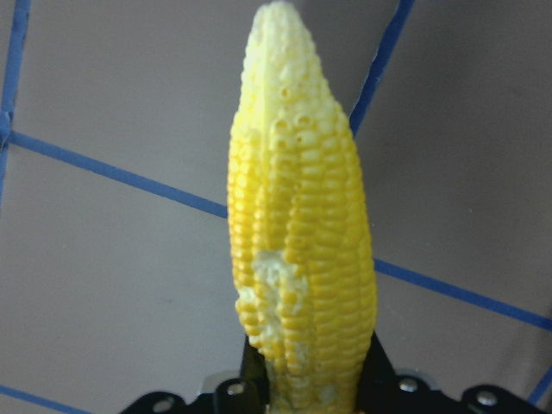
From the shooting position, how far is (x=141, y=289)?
0.336m

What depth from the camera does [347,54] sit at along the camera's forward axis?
0.276m

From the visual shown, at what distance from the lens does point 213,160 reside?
30.2 centimetres

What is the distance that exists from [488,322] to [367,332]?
0.252 m

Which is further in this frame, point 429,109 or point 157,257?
point 157,257

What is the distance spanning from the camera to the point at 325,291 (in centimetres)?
11.6

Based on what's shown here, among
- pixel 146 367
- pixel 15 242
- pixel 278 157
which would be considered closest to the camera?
pixel 278 157

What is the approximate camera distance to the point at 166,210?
1.033ft

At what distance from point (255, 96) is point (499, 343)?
32.7 centimetres

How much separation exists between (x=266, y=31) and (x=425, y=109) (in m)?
0.205

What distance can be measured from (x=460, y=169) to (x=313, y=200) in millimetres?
223

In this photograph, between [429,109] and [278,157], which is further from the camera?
[429,109]

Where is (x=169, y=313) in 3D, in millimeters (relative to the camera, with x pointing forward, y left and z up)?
(341, 93, -89)

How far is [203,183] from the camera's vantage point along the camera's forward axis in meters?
0.307

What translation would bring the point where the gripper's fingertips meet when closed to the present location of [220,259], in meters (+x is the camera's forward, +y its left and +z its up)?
(0.165, 0.059, 0.016)

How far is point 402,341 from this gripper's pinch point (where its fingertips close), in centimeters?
20.7

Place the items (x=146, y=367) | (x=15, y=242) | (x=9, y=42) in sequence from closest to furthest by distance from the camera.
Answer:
(x=9, y=42) → (x=15, y=242) → (x=146, y=367)

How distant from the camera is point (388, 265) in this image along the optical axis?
318 mm

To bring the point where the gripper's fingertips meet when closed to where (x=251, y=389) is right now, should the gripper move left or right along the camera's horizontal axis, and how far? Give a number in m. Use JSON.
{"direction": "left", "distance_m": 0.020}

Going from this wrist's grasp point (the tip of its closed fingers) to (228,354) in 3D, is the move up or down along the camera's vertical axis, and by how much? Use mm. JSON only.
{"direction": "down", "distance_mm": 69}

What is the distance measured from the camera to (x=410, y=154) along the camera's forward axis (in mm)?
293

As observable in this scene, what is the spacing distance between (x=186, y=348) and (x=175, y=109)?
20.2cm

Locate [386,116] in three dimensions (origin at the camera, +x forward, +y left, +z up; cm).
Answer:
(28.6, -7.8, 6.6)

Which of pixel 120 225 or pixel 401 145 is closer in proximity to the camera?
pixel 401 145

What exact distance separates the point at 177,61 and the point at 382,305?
0.807 ft

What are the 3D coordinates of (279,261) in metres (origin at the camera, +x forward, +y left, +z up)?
(0.117, 0.000, -0.016)

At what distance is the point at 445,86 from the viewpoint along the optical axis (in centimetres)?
27.9
